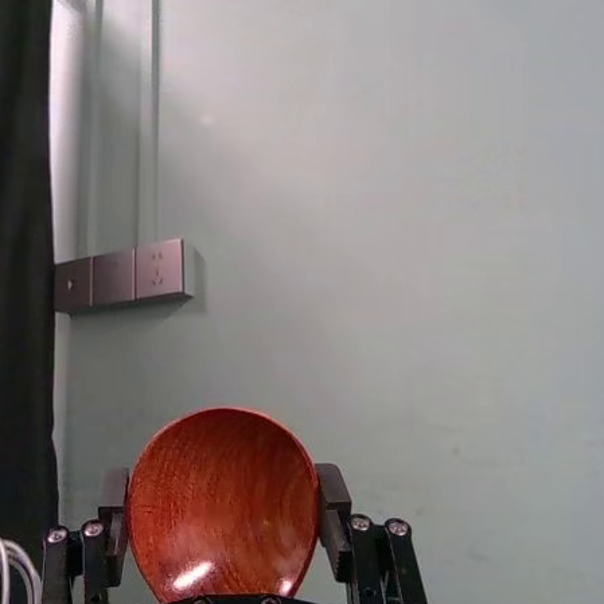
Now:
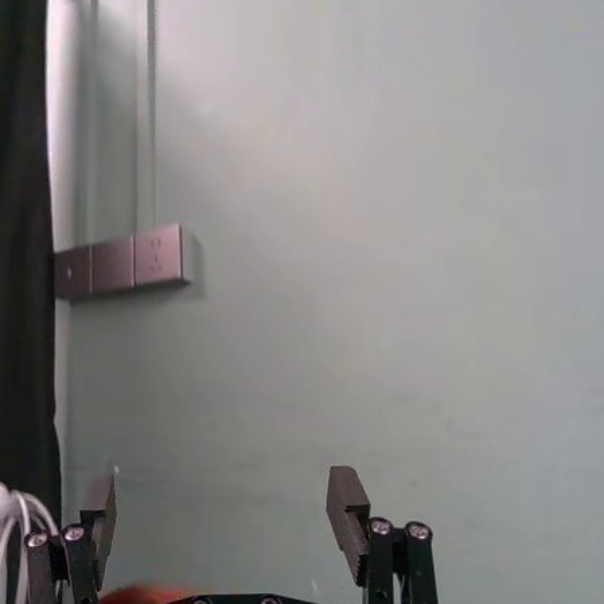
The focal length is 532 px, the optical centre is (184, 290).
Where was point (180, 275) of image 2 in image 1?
[182, 289]
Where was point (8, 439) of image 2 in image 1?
[5, 453]
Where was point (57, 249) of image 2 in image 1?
[57, 261]
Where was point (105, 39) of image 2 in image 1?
[110, 49]
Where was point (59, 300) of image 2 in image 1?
[59, 313]
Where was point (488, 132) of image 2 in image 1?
[498, 149]
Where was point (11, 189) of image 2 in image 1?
[12, 199]
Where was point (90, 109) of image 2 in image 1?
[94, 119]
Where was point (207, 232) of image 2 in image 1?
[210, 246]
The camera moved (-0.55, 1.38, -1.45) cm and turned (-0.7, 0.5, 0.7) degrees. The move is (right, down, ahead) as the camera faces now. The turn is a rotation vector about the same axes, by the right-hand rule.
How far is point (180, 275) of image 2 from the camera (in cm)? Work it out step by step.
Same point in image 1: (182, 289)
Lens distortion: small
Without the rotation = (182, 289) rotated by (0.7, -0.5, -0.7) degrees = (177, 283)
Shift in y = 283 − 275 = 8 px, too small to triangulate
Depth by eye ≈ 81.8 cm
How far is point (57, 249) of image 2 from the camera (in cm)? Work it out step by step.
Same point in image 1: (57, 261)
Lens distortion: small
Without the rotation = (57, 261) rotated by (0.7, -0.5, -0.7) degrees = (52, 256)
Shift in y = 256 − 249 = 7 px, too small to triangulate
Depth by eye ≈ 96.8 cm
